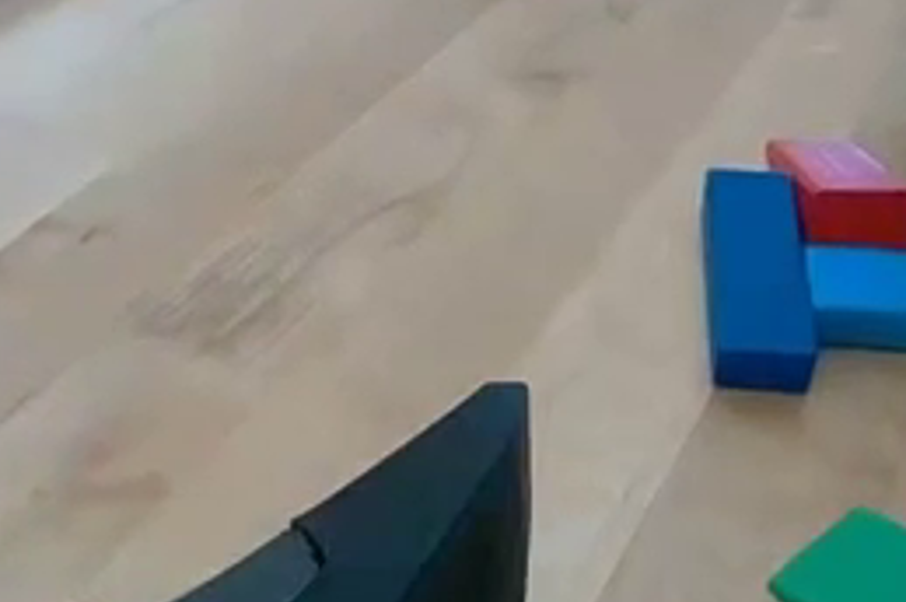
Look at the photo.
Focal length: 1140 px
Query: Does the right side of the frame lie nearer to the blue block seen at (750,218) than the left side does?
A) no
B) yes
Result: B
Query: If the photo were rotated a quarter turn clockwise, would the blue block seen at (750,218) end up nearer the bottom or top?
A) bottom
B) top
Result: A
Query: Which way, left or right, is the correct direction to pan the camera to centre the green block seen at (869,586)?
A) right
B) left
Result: A
